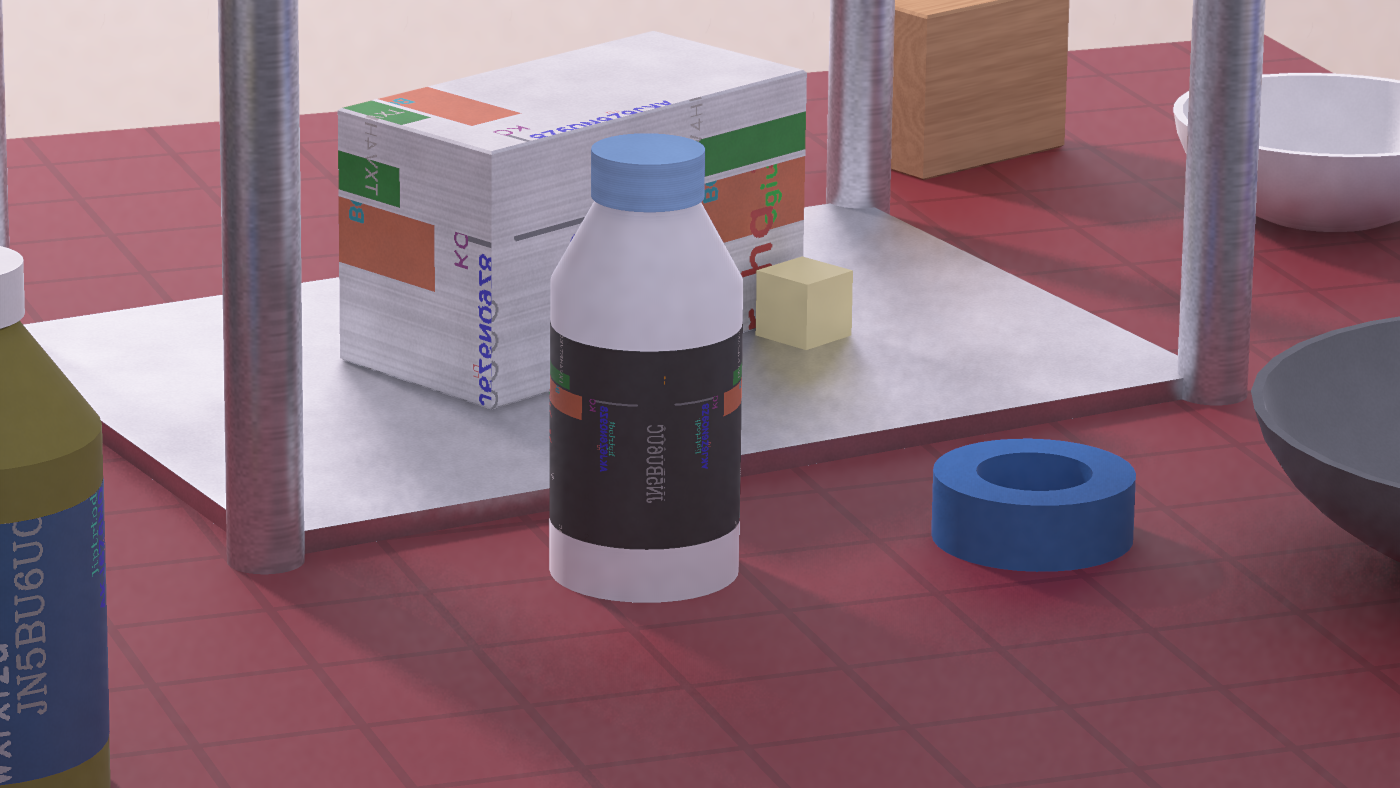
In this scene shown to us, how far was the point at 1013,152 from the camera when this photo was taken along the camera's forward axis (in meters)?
1.854

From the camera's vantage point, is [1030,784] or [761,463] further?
[761,463]

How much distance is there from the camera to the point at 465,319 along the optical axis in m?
1.573

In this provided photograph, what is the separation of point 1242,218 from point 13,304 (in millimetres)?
454

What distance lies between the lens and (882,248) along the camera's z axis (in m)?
1.732

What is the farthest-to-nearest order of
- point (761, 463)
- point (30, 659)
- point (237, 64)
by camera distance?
point (761, 463) → point (237, 64) → point (30, 659)

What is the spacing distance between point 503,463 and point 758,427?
0.262ft

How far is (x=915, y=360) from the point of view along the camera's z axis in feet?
5.325

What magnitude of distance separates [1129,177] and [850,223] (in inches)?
4.95

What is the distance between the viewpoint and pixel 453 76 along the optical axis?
4088 mm

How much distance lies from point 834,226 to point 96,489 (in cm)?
51.1

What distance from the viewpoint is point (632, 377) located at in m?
1.425

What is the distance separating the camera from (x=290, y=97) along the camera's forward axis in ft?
4.674

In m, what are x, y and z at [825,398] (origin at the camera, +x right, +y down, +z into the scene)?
(0.037, 0.001, 1.588)

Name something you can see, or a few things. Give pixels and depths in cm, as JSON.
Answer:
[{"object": "box", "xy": [517, 192], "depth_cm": 156.0}, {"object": "cube", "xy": [804, 303], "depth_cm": 162.7}]

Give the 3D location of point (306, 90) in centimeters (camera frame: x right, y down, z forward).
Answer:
(-29.6, -22.8, 408.9)

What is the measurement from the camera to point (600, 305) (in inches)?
55.98

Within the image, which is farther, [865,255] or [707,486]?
[865,255]
